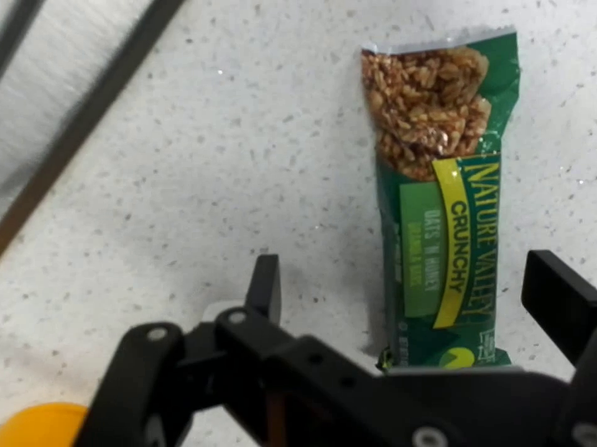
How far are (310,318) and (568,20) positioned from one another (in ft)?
0.480

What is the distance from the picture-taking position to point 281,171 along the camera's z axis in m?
0.167

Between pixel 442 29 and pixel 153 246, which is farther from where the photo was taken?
pixel 153 246

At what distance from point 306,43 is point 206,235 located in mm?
79

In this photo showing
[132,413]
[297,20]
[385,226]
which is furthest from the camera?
[385,226]

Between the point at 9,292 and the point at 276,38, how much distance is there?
0.139 metres

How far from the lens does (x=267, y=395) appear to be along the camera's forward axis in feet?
0.323

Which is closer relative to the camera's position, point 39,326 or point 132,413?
point 132,413

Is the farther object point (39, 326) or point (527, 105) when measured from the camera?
point (39, 326)

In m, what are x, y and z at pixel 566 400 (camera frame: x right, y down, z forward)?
(0.045, 0.030, 0.074)

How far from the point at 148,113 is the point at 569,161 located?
0.157 metres

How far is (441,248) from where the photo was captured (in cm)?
15.6

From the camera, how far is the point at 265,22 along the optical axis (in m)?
0.148

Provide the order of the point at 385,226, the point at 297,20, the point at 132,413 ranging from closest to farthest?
the point at 132,413 < the point at 297,20 < the point at 385,226

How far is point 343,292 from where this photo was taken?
0.187m

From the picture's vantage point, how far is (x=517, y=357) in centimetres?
20.5

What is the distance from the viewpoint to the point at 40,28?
0.469 feet

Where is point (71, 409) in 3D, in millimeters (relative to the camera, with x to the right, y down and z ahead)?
(-97, 79, 198)

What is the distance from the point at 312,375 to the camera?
0.279 ft

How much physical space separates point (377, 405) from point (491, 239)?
100 mm

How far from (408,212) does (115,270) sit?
0.370 feet

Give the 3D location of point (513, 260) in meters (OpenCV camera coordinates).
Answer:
(0.090, 0.015, 0.186)

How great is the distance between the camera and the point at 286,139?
0.163m
